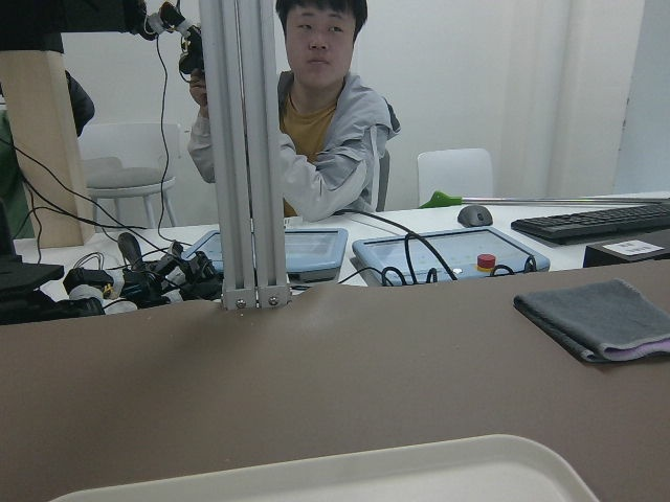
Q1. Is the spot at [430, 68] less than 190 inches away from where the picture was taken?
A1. Yes.

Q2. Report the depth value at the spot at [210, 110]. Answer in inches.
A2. The spot at [210, 110] appears at a camera distance of 17.3 inches.

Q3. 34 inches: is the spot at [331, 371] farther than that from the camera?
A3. No.

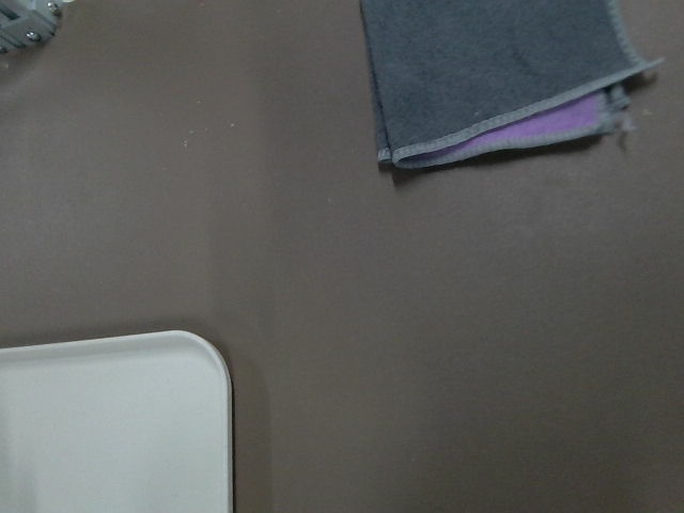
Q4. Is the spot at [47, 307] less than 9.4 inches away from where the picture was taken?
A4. No.

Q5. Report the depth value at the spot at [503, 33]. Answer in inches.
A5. The spot at [503, 33] appears at a camera distance of 10.3 inches.

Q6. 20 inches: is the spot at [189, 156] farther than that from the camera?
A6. No.

